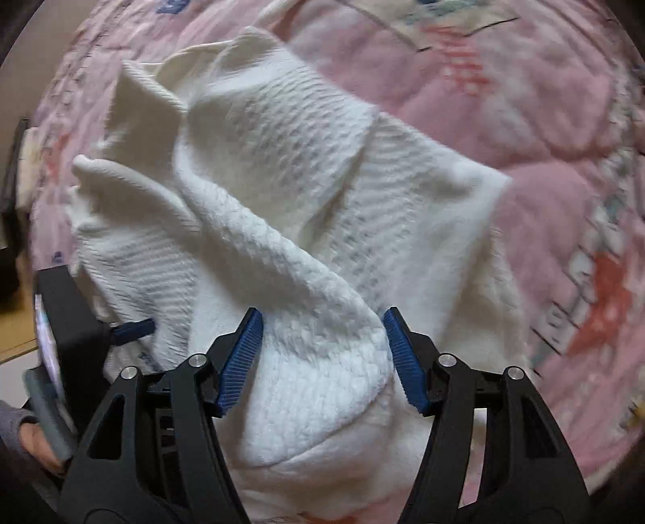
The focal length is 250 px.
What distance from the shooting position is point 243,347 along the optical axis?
0.302 feet

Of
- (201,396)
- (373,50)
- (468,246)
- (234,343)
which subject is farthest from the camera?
(373,50)

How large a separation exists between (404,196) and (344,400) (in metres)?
0.106

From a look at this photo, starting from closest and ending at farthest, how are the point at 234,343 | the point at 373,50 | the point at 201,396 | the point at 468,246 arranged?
the point at 201,396, the point at 234,343, the point at 468,246, the point at 373,50

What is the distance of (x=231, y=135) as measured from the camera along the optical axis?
0.424ft

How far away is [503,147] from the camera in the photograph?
140mm

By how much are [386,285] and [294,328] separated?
0.052 m

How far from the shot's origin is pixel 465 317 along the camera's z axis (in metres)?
0.136

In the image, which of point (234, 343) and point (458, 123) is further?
point (458, 123)

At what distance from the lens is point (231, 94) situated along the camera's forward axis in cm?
12.2

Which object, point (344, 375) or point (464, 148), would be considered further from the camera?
point (464, 148)

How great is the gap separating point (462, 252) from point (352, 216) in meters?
0.062

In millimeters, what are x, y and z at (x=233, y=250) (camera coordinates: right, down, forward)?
(-45, -1, 118)

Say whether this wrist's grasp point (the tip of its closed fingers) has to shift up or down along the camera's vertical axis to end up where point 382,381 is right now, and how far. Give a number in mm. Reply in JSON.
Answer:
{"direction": "down", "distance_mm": 22}

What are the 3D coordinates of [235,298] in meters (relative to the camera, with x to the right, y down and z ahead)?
(-0.047, 0.025, 0.126)

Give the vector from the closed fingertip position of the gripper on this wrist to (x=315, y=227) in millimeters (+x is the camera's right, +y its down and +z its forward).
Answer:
(-6, -50, 1)

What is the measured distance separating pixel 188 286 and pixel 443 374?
0.138 meters

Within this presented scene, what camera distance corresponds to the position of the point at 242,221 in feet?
0.373

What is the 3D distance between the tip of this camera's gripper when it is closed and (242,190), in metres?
0.087

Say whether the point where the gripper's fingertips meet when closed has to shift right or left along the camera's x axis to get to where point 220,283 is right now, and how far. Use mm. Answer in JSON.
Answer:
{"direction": "left", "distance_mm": 59}

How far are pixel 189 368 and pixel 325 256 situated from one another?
0.086 m

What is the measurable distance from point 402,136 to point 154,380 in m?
0.162

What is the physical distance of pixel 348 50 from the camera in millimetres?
145

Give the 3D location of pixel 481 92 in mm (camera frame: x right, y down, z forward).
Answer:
(128, -130, 141)

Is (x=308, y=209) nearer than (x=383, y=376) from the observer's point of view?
No

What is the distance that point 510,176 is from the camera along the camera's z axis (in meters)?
0.142

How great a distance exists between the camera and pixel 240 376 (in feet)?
0.279
